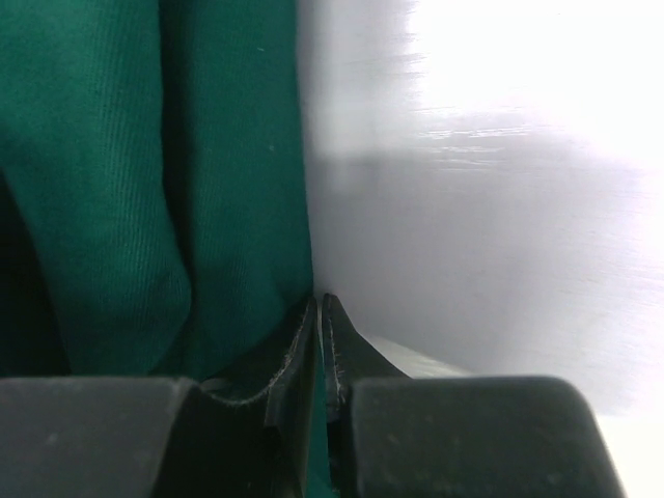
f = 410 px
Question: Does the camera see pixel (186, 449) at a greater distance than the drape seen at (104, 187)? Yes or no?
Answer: No

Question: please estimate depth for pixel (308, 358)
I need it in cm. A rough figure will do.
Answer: About 9 centimetres

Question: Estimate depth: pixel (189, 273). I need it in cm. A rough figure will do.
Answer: About 12 centimetres

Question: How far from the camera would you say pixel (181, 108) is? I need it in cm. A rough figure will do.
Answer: About 11 centimetres

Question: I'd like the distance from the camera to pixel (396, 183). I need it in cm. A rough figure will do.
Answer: About 11 centimetres

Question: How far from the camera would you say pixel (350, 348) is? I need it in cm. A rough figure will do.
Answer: About 9 centimetres

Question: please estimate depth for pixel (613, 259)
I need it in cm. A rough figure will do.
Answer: About 9 centimetres

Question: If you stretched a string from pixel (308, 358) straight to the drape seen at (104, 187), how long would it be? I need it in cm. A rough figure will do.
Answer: About 7 centimetres

